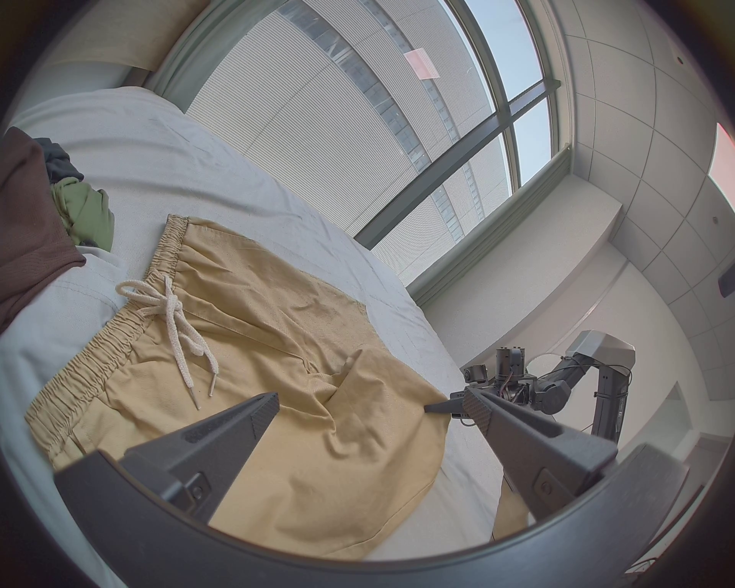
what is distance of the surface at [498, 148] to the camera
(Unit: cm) 133.3 centimetres
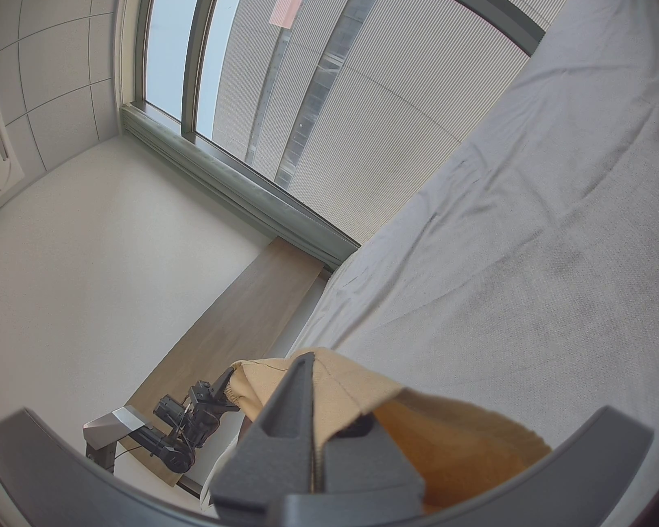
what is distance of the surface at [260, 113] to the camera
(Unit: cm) 104.2 centimetres
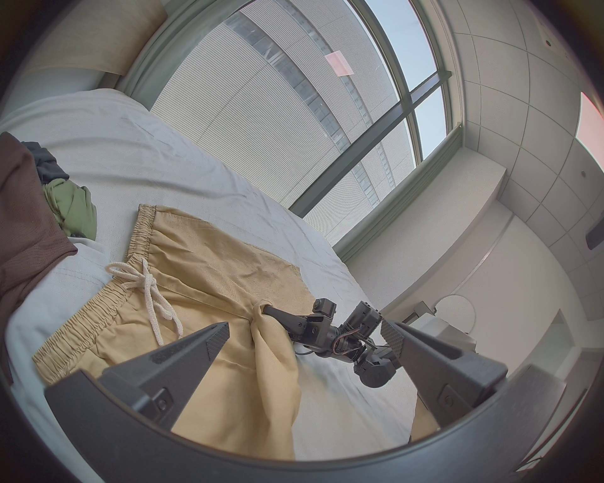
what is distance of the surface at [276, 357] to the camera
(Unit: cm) 19.7 centimetres
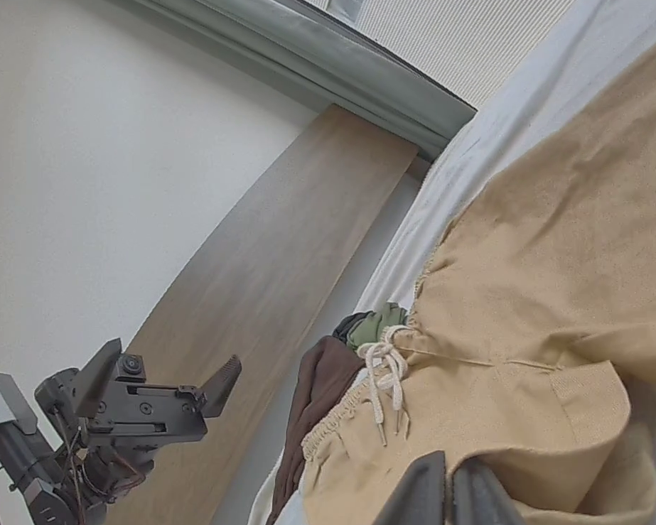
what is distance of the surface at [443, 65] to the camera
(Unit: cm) 112.7 centimetres
